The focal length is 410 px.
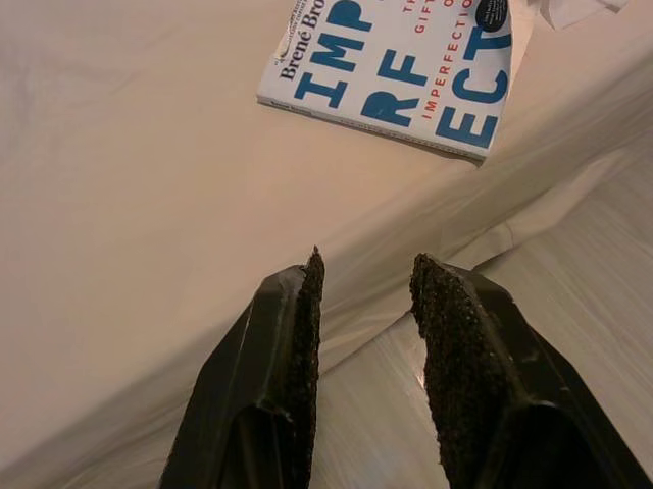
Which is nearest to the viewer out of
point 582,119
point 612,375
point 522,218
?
point 582,119

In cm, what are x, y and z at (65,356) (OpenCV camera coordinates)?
(-20.4, 9.0, 31.8)

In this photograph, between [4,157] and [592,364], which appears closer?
[4,157]

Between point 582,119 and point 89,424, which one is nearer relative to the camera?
point 89,424

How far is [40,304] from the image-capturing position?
333 mm

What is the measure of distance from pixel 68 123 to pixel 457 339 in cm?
43.5

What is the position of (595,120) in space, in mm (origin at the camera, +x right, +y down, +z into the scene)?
(240, -108, 369)

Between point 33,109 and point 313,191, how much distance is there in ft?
0.986

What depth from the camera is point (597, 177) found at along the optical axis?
1.665ft

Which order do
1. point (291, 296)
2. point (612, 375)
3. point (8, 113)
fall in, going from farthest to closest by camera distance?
point (612, 375) → point (8, 113) → point (291, 296)

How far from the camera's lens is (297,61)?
36.4 centimetres

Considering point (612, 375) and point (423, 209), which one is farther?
point (612, 375)

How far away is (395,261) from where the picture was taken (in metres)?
0.367

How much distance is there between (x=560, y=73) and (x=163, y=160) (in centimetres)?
34.4

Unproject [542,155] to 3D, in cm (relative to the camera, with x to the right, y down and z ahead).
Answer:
(19.1, -7.6, 36.7)

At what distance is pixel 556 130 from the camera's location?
1.149ft

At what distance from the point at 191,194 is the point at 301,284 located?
0.294 metres

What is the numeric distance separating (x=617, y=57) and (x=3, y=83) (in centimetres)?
57.8

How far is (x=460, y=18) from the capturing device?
33.1 cm

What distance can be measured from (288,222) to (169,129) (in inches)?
5.78

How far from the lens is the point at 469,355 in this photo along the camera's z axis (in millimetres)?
71

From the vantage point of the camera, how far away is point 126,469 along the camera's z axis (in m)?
0.395

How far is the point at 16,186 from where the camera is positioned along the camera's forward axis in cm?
37.4
